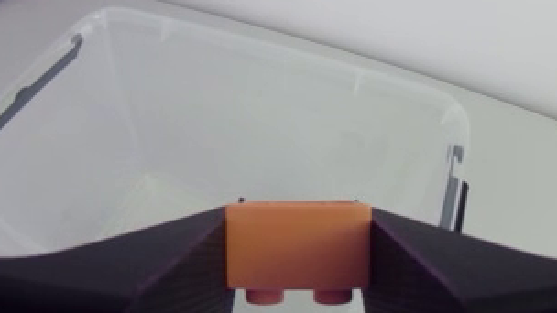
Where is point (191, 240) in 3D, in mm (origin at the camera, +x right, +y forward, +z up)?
(-15, 71, -15)

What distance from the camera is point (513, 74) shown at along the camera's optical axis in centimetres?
45.9

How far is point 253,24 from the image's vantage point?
23.21 inches

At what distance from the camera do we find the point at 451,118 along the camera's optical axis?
222 millimetres

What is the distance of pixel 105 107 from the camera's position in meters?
0.33

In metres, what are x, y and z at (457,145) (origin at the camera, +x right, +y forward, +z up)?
(0.097, 0.214, 0.004)

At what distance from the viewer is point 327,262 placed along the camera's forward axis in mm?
92

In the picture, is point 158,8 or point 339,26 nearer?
point 339,26

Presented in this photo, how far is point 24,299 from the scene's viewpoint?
41 millimetres

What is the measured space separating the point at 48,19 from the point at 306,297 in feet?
2.00

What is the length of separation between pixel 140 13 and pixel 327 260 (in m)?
0.26

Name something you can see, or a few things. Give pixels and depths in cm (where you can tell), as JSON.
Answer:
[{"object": "clear plastic container", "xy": [26, 110]}, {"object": "orange duplo brick", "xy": [297, 246], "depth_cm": 9.2}]

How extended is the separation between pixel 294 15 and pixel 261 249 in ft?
1.66

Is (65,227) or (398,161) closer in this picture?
(398,161)

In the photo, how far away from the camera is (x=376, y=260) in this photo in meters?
0.09

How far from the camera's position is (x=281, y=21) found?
0.57 metres

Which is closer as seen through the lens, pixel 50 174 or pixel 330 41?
pixel 50 174

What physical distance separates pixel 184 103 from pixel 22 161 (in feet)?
0.44
